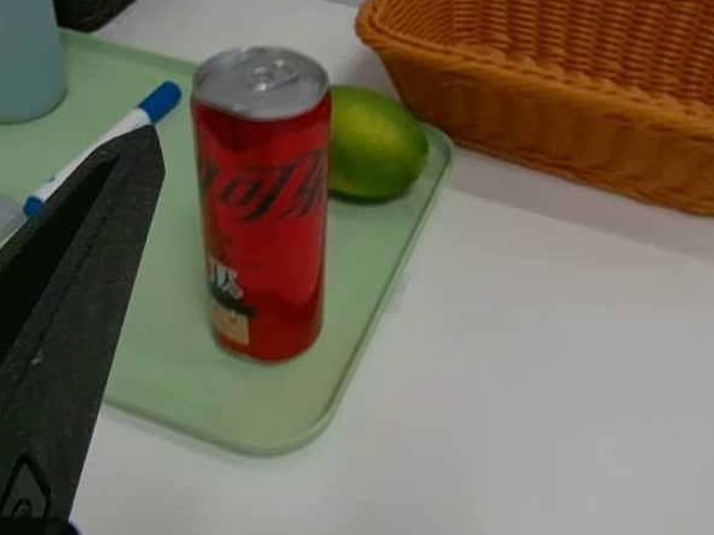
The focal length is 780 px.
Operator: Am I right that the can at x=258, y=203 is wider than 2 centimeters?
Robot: yes
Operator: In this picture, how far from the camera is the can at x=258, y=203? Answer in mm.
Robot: about 310 millimeters
